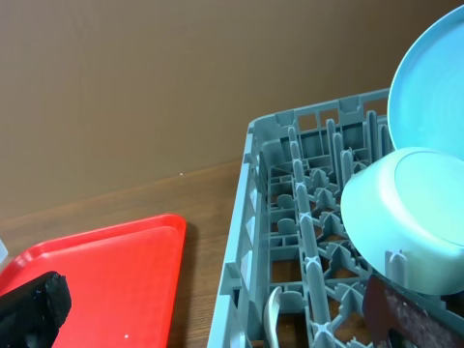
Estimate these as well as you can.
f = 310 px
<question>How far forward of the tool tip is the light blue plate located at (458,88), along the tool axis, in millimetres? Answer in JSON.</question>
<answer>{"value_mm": 233}</answer>
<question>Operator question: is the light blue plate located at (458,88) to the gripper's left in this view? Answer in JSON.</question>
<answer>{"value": false}</answer>
